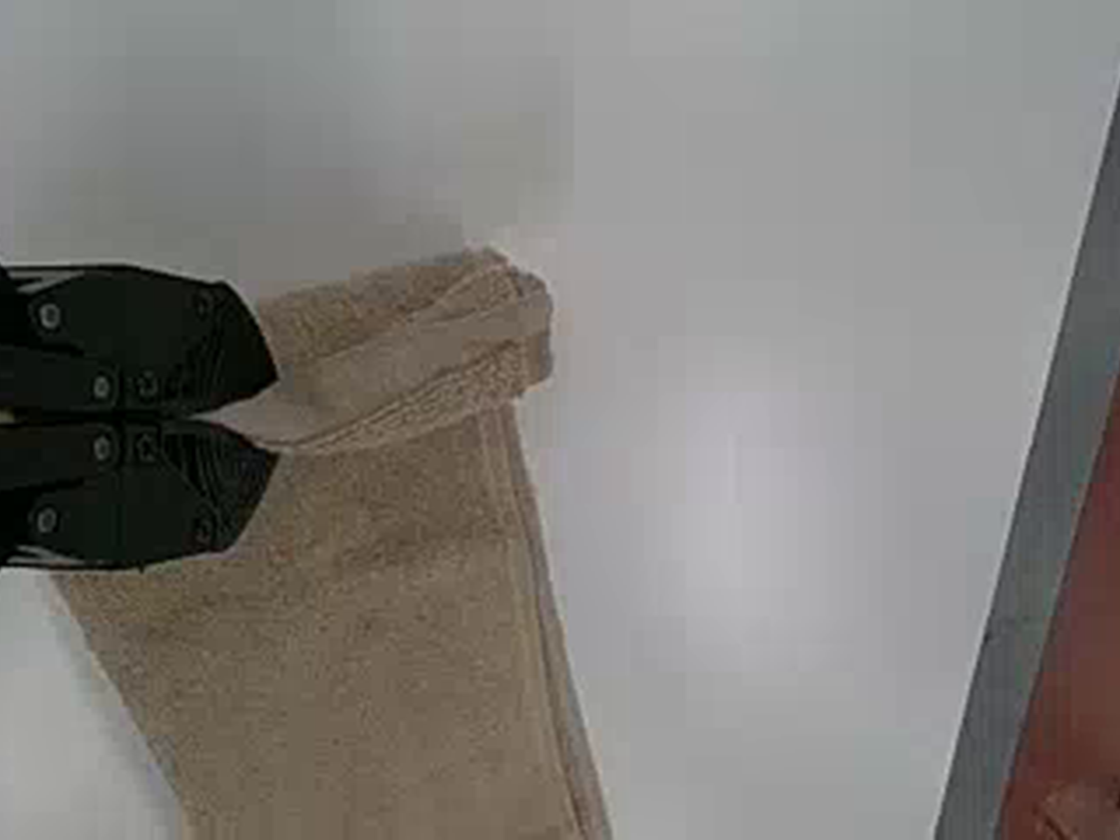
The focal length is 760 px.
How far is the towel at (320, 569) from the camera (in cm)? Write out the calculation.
Physical span ~ 17.7 cm
Opposite edges: (69, 598), (542, 544)
Span in the image = sqrt((542 - 69)**2 + (598 - 544)**2) = 476 px
Depth = focal length * physical span / span in the image = 760 * 17.7 / 476 = 28.3 cm
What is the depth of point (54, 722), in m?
0.280
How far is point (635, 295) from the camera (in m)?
0.308
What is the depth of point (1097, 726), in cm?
251.7
